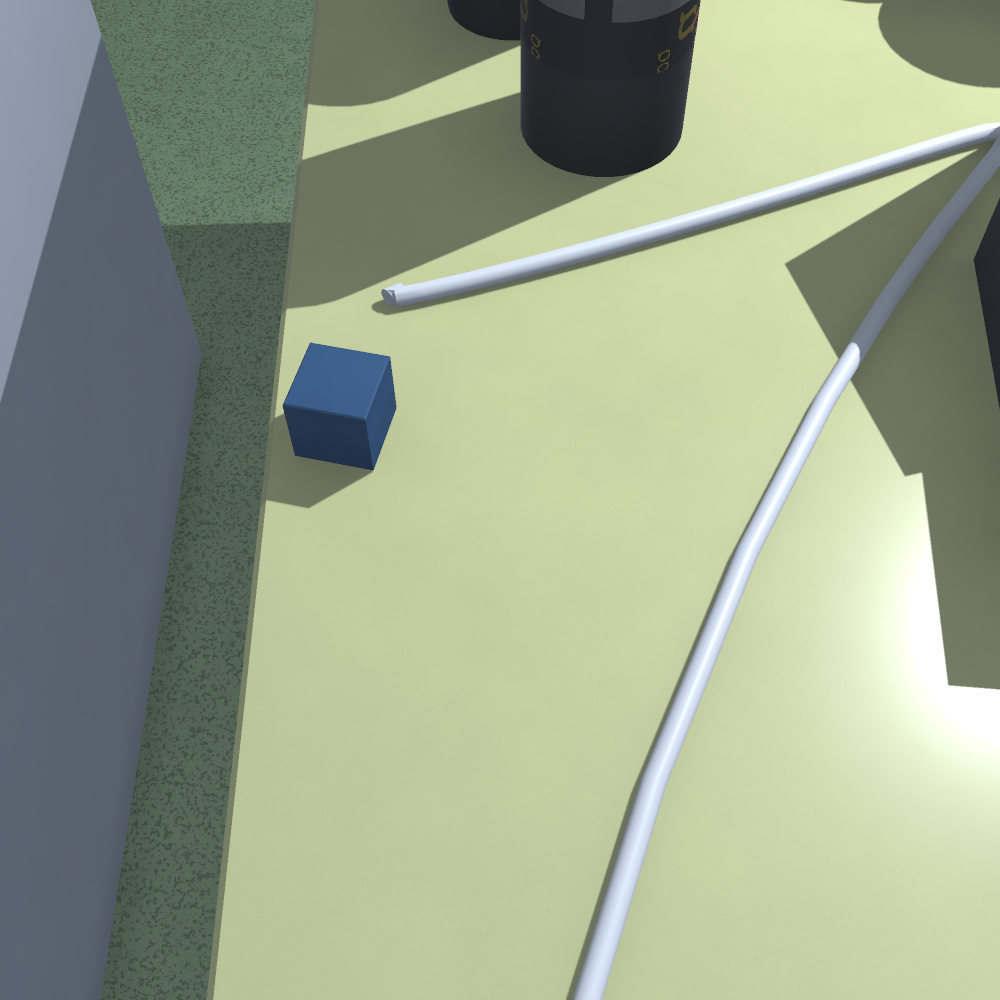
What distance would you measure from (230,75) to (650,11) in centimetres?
143.3

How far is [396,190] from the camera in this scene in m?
0.428

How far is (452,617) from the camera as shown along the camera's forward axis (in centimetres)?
32.9

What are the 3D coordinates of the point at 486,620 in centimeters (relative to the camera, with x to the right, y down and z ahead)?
(-0.4, 3.3, 32.8)

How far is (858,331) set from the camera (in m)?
0.380

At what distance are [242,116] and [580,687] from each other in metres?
1.473

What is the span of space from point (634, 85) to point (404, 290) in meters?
0.103

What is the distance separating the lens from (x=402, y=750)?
307 millimetres

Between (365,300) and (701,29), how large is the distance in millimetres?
192

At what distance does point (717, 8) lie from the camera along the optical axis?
19.22 inches

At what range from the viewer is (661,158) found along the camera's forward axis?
43.4 cm

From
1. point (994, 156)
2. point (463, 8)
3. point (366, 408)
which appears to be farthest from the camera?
point (463, 8)

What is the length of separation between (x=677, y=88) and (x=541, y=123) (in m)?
0.048

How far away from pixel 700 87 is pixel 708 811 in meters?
0.285

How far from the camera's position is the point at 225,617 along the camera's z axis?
1.185m

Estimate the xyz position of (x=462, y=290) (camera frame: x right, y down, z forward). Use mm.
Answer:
(-12, -68, 395)

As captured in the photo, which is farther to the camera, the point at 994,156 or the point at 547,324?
the point at 994,156

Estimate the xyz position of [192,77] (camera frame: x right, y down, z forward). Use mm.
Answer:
(-426, -585, 1676)

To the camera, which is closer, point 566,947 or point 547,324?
point 566,947

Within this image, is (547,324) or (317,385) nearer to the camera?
(317,385)

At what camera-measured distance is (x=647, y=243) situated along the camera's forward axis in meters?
0.408

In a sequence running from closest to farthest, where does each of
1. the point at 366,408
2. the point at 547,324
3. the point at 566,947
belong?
the point at 566,947 < the point at 366,408 < the point at 547,324

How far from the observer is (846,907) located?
0.929ft
